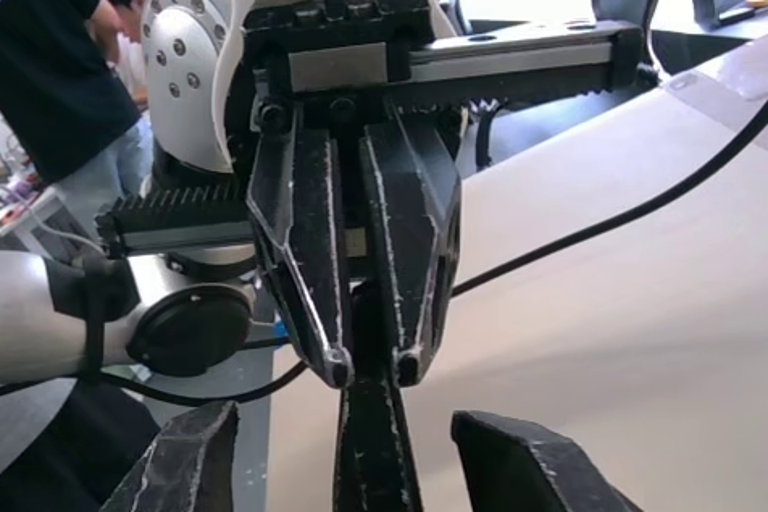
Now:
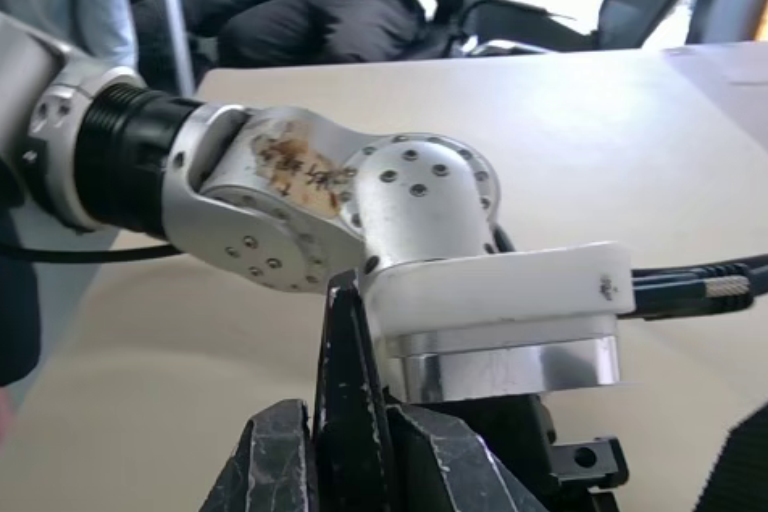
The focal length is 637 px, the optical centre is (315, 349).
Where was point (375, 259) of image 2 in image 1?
out of view
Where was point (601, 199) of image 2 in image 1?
[661, 288]
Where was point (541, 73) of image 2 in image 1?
[564, 156]
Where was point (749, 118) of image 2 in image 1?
out of view
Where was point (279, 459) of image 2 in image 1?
on the gripper
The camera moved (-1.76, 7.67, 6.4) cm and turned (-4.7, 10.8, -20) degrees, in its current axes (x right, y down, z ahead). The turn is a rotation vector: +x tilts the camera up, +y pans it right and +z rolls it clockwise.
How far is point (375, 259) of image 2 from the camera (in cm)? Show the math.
In image 1: out of view, so can't triangulate
Depth by eye ≈ 18.3 cm
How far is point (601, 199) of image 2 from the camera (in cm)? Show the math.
In image 1: (661, 288)
Lens distortion: small
Corrected for the turn = (661, 288) rotated by (4.7, -10.8, 20) degrees = (530, 336)
Shift in y = 336 − 199 = 137 px
Pixels from centre = 336 − 349 = -13 px
Depth = (focal length × move down − pixels from centre × move ahead) ÷ shift = (637 × 7.67 − (-13) × 6.4) ÷ 137 = (4885.79 − (-83.2)) ÷ 137 = 4968.99 ÷ 137 = 36.3 cm
